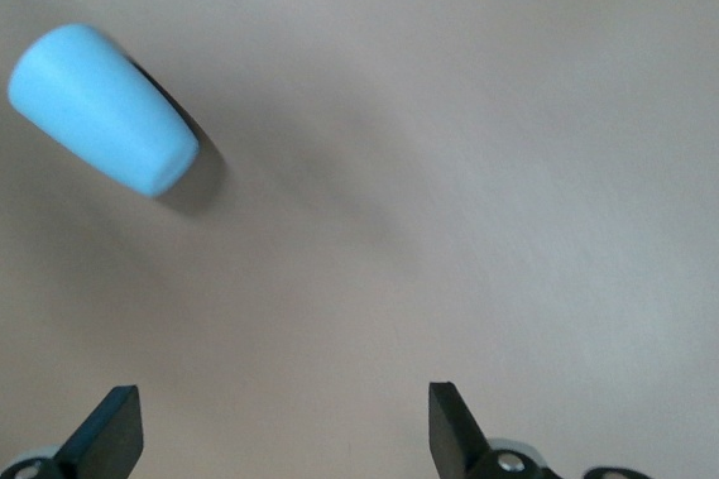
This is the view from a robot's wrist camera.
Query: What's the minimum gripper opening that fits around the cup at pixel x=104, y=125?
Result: approximately 7.0cm
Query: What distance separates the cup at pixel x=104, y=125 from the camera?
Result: approximately 29.9cm
